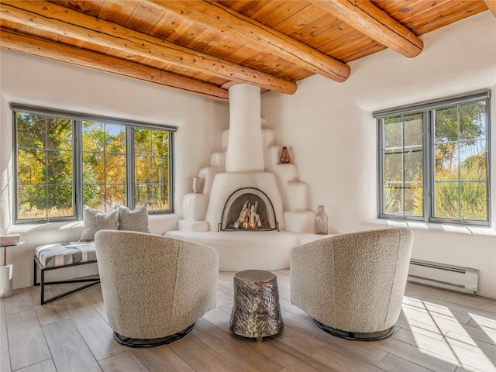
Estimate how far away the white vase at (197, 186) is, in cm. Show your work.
Edges: (196, 176), (196, 193)
Real size ≈ 28.2 cm
Size in the image = 193 − 176 = 17 px
Focal length ≈ 280 px
Distance from the camera = focal length × real size ÷ size in the image = 280 × 28.2 ÷ 17 = 464.5 cm
